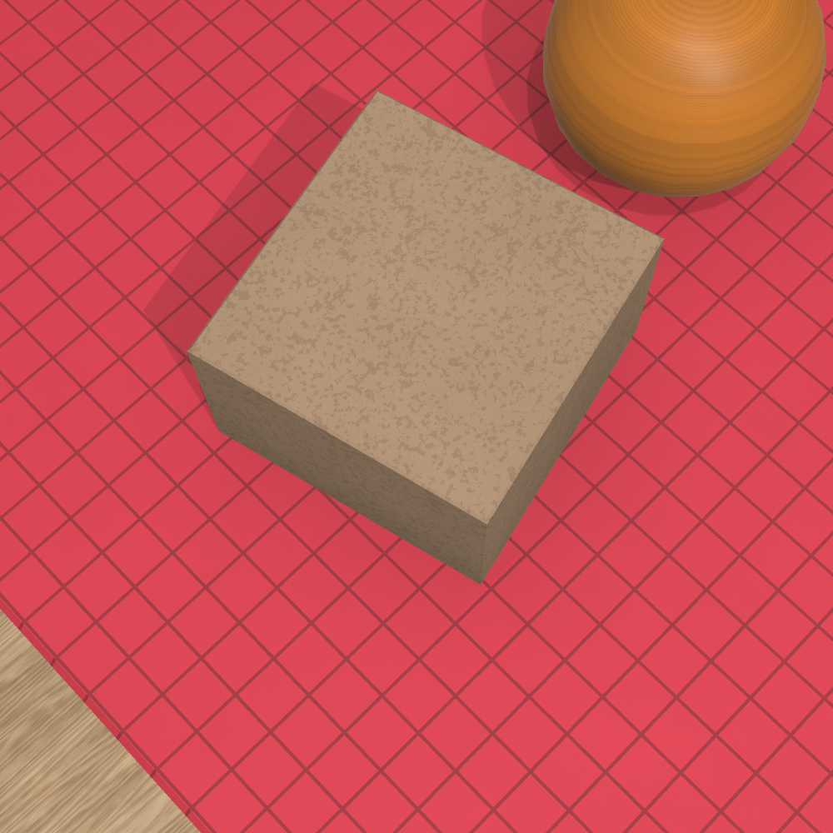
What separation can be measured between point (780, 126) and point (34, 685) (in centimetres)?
109.2

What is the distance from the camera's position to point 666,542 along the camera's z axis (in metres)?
0.415

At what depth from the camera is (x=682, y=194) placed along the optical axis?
16.82 inches

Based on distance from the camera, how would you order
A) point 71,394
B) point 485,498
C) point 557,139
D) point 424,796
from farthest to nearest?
point 557,139 > point 71,394 > point 424,796 > point 485,498

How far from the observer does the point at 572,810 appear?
389mm

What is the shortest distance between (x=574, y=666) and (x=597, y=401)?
8.0cm

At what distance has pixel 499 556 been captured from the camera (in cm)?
41.4

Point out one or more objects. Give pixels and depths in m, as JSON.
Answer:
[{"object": "box", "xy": [426, 331], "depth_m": 0.374}]

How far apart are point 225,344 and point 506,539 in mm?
98

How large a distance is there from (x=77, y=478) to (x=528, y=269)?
0.147 metres

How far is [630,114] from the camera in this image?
0.402 metres

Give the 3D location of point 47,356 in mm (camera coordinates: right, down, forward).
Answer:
(-111, -18, 439)

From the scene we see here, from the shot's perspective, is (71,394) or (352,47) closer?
(71,394)

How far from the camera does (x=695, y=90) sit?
15.48 inches

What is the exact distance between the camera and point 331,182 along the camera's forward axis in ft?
1.281

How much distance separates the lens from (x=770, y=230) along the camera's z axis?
0.451 metres

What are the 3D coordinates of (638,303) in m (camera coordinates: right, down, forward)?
(0.062, -0.032, 0.407)
